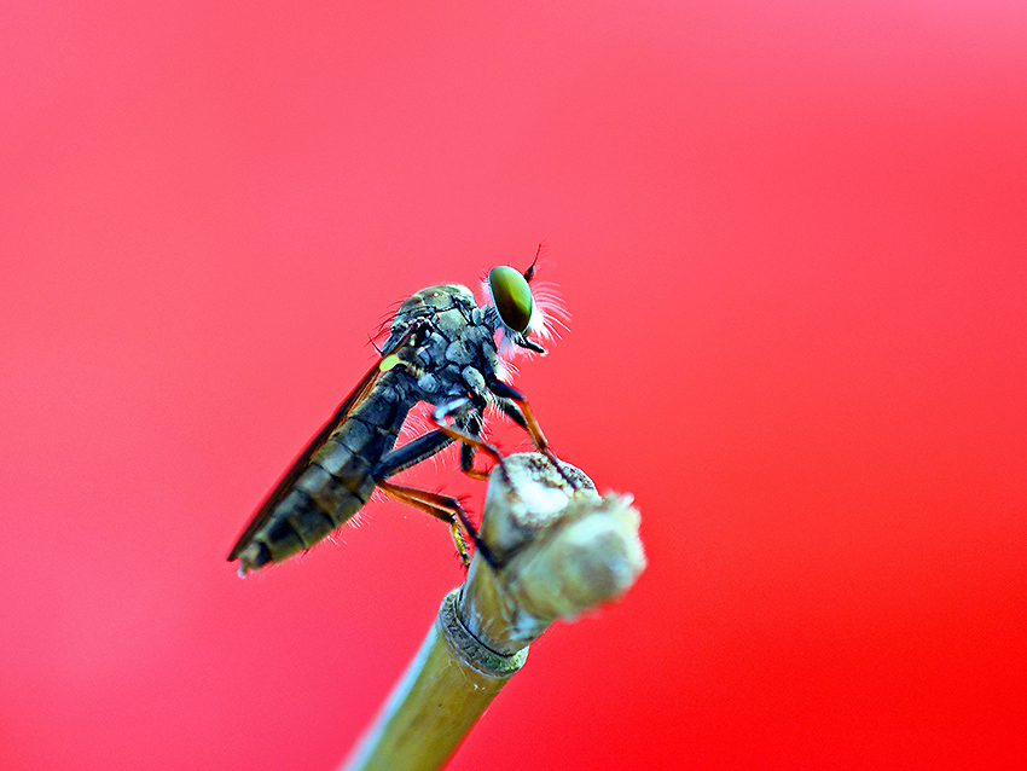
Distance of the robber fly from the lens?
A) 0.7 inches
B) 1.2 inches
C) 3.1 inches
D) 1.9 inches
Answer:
D
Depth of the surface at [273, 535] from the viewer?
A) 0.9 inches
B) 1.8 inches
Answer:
B
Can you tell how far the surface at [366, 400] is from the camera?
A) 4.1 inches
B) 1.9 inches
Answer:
B
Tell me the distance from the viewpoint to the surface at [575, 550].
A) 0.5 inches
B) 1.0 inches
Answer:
B
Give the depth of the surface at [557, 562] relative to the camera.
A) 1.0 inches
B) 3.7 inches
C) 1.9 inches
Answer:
A
